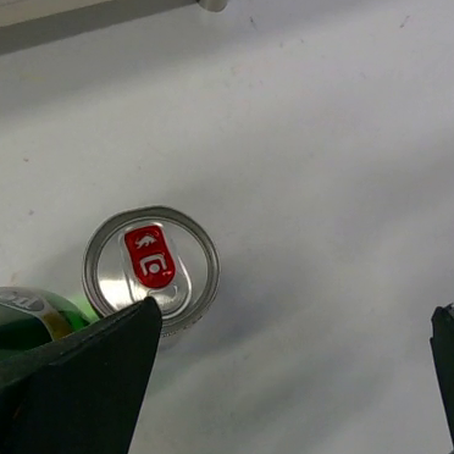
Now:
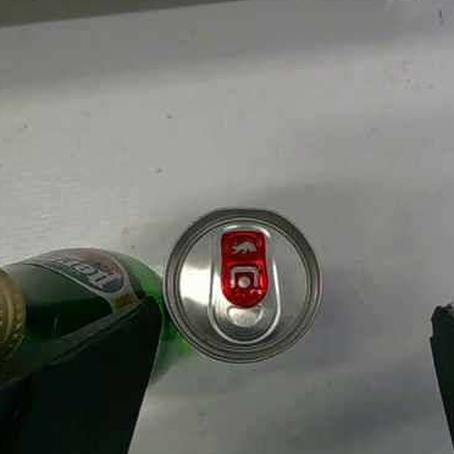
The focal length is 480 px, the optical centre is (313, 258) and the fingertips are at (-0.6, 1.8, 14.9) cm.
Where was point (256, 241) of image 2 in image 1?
[154, 233]
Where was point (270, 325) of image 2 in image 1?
[185, 297]
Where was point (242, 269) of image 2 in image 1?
[149, 258]
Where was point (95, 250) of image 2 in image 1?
[3, 287]
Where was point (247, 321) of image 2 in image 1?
[165, 298]
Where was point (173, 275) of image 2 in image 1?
[91, 275]
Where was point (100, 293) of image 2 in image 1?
[30, 312]
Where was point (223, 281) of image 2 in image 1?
[136, 271]
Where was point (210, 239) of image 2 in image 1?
[114, 242]
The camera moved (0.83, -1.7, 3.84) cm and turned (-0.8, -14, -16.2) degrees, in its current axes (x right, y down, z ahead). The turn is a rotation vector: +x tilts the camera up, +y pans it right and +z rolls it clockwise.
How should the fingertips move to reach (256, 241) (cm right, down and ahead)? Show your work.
In image 1: (154, 233)
Lens distortion: small
With the camera's turn undone = (154, 233) rotated by (0.8, 14, 16.2) degrees = (288, 202)
Disparity in y = 202 - 241 = -39 px
Pixels from centre = 202 - 258 = -56 px
Depth = (focal length * move down - pixels from centre * move ahead) / disparity = (480 * (-1.7) - (-56) * 3.84) / (-39) = (-816 - (-215.04)) / (-39) = -600.96 / (-39) = 15.4 cm
Right of the camera = (x - centre x) * depth / focal length = (256 - 313) * 15.4 / 480 = -1.8 cm
Down from the camera = (y - centre y) * depth / focal length = (241 - 258) * 15.4 / 480 = -0.5 cm
From the fingertips = (right, down, depth) - fingertips = (-1.8, -0.5, 15.4) - (-0.6, 1.8, 14.9) = (-1.2, -2.3, 0.5) cm
Between the fingers? no
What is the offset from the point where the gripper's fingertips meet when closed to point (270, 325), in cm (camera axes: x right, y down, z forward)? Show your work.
In image 1: (185, 297)
Lens distortion: small
With the camera's turn undone = (185, 297) rotated by (0.8, 14, 16.2) degrees = (299, 269)
Disparity in y = 269 - 325 = -56 px
Pixels from centre = 269 - 258 = 11 px
Depth = (focal length * move down - pixels from centre * move ahead) / disparity = (480 * (-1.7) - 11 * 3.84) / (-56) = (-816 - 42.24) / (-56) = -858.24 / (-56) = 15.3 cm
Right of the camera = (x - centre x) * depth / focal length = (270 - 313) * 15.3 / 480 = -1.4 cm
Down from the camera = (y - centre y) * depth / focal length = (325 - 258) * 15.3 / 480 = 2.1 cm
From the fingertips = (right, down, depth) - fingertips = (-1.4, 2.1, 15.3) - (-0.6, 1.8, 14.9) = (-0.8, 0.3, 0.4) cm
Between the fingers? yes
